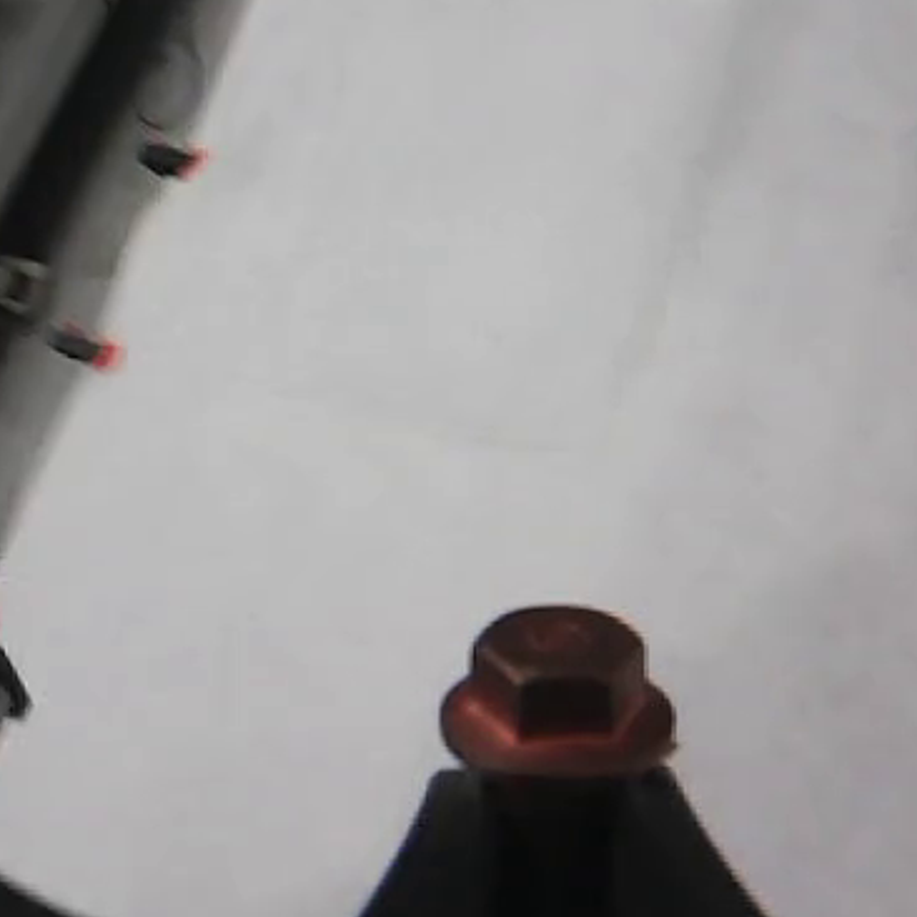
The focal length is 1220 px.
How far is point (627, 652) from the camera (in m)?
0.102
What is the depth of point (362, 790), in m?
0.488
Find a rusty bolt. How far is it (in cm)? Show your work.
Location: (559, 700)
Edges: (452, 691), (657, 691)
Span in pixels = 657 − 452 = 205 px
Actual span ≈ 1.8 cm
Depth = focal length × actual span ÷ span in pixels = 1220 × 1.8 ÷ 205 = 10.7 cm
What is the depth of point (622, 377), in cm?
49.4
